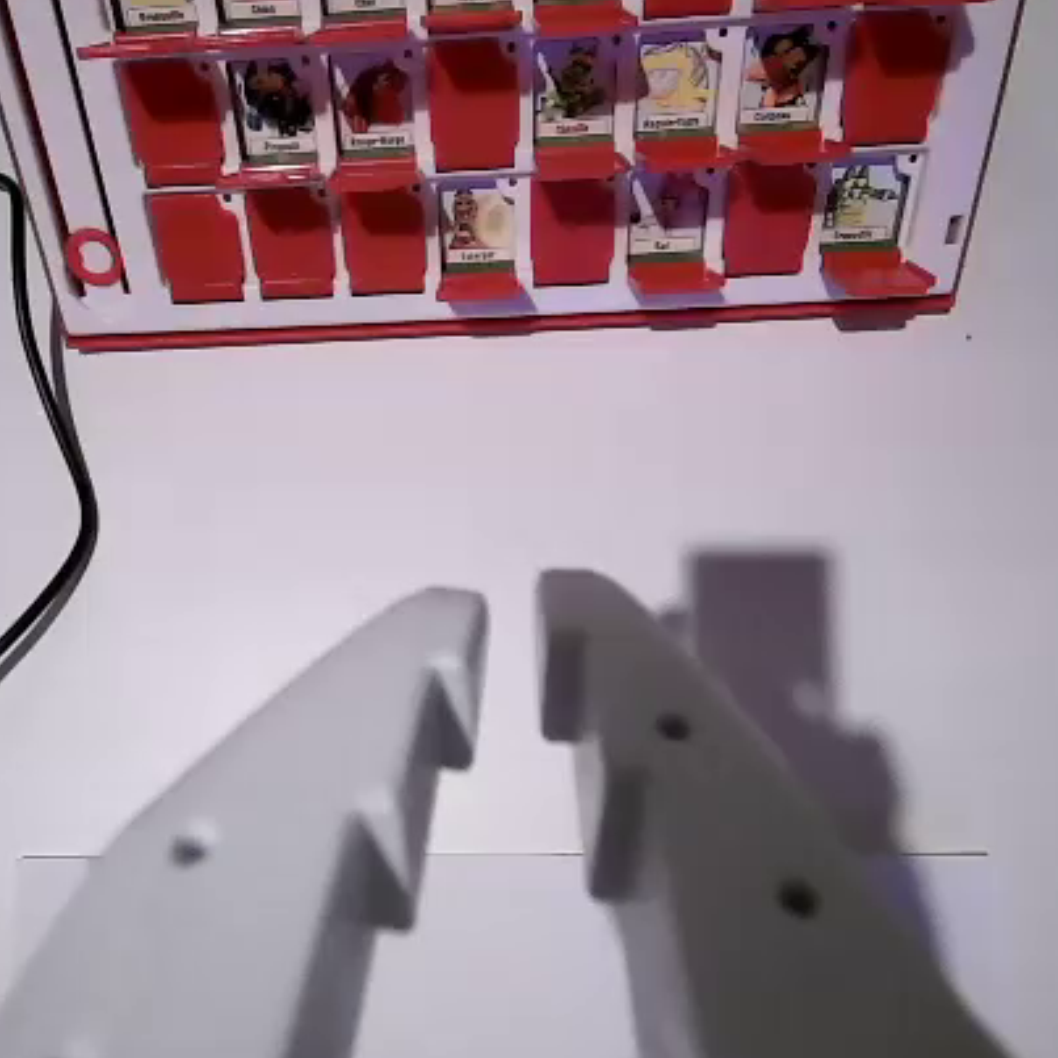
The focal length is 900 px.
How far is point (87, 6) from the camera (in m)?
0.267
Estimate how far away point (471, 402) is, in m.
0.315
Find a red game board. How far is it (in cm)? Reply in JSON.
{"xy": [505, 122], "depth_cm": 28.1}
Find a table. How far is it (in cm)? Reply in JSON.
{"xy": [899, 505], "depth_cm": 29.8}
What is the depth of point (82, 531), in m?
0.310
